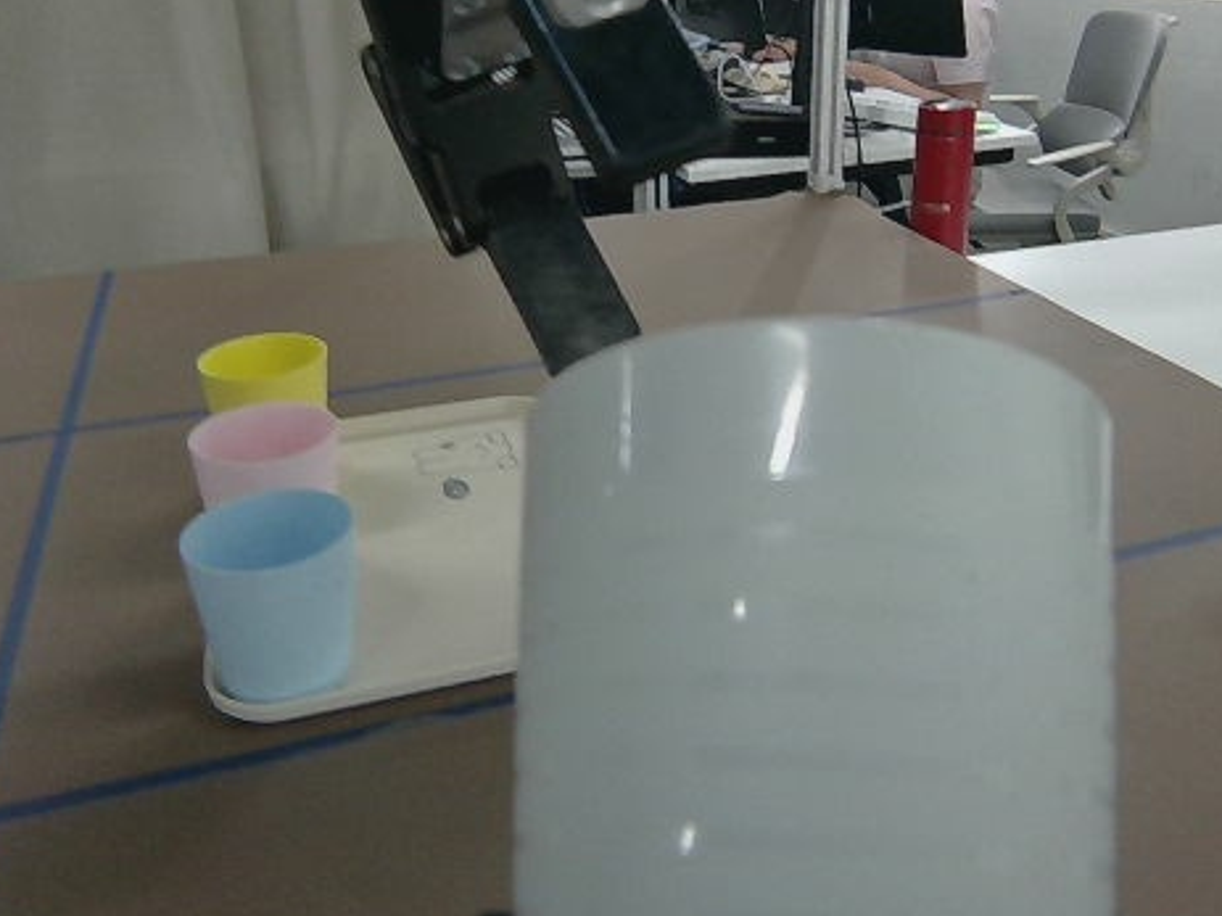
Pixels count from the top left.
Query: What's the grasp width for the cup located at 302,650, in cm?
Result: about 6.8cm
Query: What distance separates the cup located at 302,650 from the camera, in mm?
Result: about 557mm
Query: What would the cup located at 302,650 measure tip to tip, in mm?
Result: about 97mm
